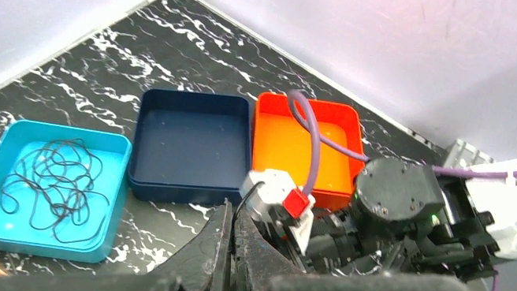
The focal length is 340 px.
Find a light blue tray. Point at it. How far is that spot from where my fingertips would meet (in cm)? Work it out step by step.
Where the fingertips would meet: at (231, 212), depth ≈ 14.9 cm
Light blue tray: at (8, 227), depth ≈ 48.1 cm
Ahead = object depth − fingertip depth = 48.1 − 14.9 = 33.2 cm
Right of the fingertips ≈ -32.5 cm
Down from the fingertips ≈ 6.1 cm
Total distance = √(ahead² + right² + down²) = √(33.2² + (-32.5)² + 6.1²) = 46.9 cm
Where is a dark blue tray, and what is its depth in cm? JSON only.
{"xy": [188, 166], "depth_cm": 57.4}
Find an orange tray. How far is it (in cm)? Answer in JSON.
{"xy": [281, 141], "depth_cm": 62.6}
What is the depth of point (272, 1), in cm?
73.3
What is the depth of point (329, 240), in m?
0.332
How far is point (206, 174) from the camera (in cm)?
57.0
